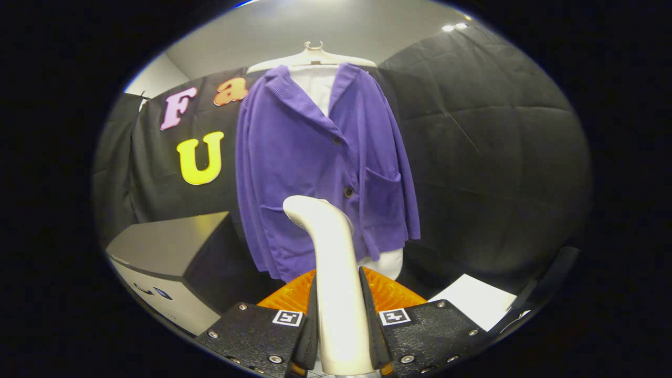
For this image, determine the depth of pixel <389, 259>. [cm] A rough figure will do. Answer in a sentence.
From the viewpoint of this photo, pixel <389, 259> is 38 centimeters away.

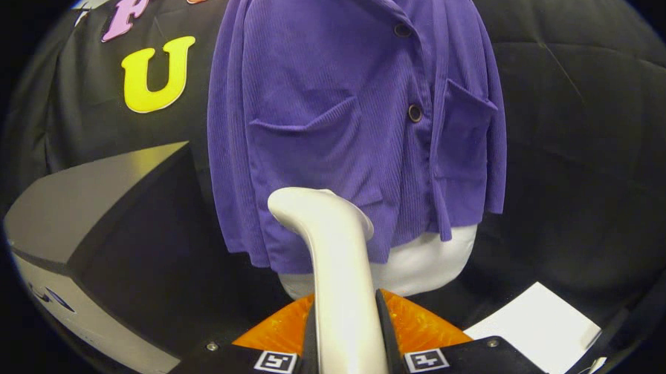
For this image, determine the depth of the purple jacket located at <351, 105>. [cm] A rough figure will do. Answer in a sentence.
From the viewpoint of this photo, the purple jacket located at <351, 105> is 26 centimeters away.

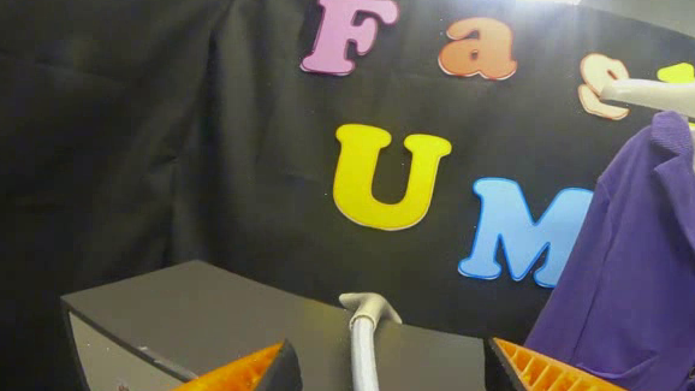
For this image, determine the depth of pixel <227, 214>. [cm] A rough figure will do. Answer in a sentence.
From the viewpoint of this photo, pixel <227, 214> is 104 centimeters away.

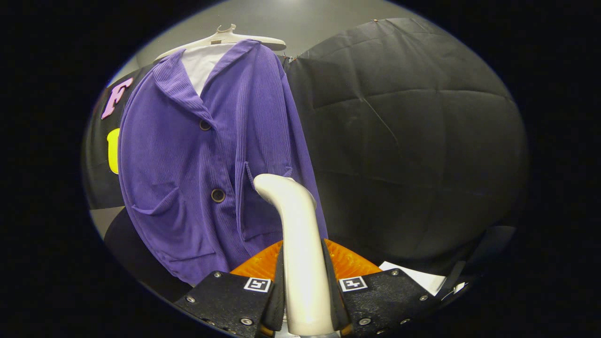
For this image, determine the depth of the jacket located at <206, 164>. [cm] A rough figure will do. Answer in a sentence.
From the viewpoint of this photo, the jacket located at <206, 164> is 18 centimeters away.

